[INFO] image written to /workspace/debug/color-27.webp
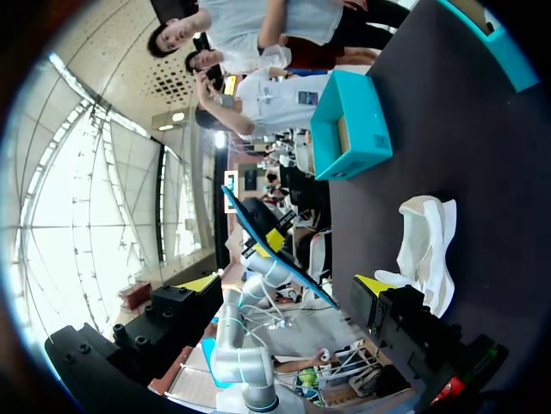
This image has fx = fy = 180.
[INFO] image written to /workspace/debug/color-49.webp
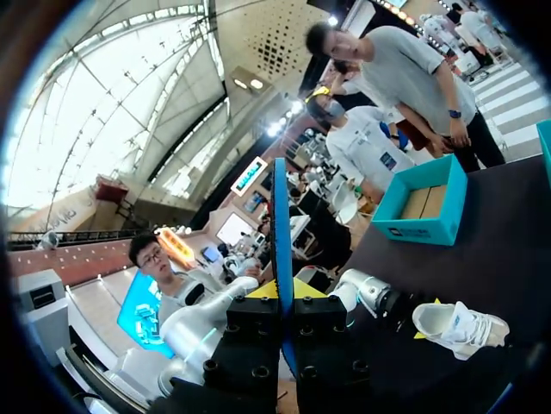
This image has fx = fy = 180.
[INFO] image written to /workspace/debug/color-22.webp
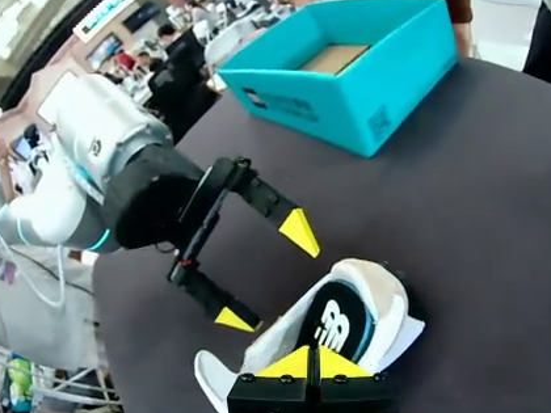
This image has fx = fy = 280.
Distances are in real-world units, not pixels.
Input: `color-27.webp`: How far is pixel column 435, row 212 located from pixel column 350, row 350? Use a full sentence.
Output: A string stretched from pixel column 435, row 212 to pixel column 350, row 350 would measure 7.9 ft.
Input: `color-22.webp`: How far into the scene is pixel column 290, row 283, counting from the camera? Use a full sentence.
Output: Measured from the camera, pixel column 290, row 283 is 1.1 ft away.
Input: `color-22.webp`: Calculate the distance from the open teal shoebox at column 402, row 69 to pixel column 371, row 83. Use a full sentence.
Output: From the open teal shoebox at column 402, row 69 to pixel column 371, row 83 it is 0.2 ft.
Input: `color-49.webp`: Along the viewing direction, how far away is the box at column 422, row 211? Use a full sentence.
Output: The depth of the box at column 422, row 211 is 2.1 ft.
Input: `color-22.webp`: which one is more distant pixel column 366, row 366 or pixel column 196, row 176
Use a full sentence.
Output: Of pixel column 366, row 366 and pixel column 196, row 176, the one with the larger depth is pixel column 196, row 176.
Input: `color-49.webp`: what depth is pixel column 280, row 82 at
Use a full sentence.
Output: Measured from the camera, pixel column 280, row 82 is 18.9 ft away.
